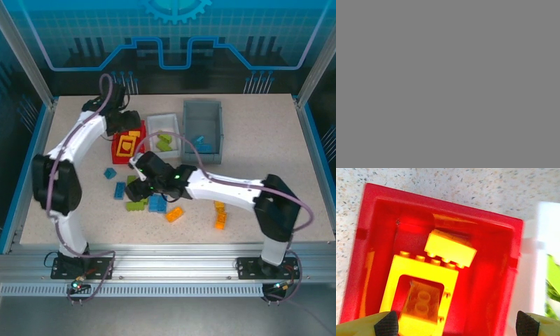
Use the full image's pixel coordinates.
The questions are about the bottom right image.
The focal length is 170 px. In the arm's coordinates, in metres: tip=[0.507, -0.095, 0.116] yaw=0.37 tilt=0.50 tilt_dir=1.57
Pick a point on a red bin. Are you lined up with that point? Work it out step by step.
Red bin: pixel (446, 206)
Going straight down, the gripper lands at: (443, 293)
Error right in the picture ~ -0.002 m
Error up in the picture ~ 0.072 m
Picture right, in the arm's axes = (cos(yaw), sin(yaw)) = (cos(0.37), sin(0.37)) = (0.932, 0.362)
Picture up, in the arm's axes = (-sin(yaw), cos(yaw)) = (-0.362, 0.932)
Move = error right * picture right + error up * picture up = -0.002 * (0.932, 0.362) + 0.072 * (-0.362, 0.932) = (-0.028, 0.066) m
Target = tip + move = (0.507, -0.095) + (-0.028, 0.066) = (0.479, -0.029) m
Length of the move = sqrt((-0.028)**2 + 0.066**2) = 0.072 m
Lined up (within 0.02 m)? 0.072 >= 0.02, so no
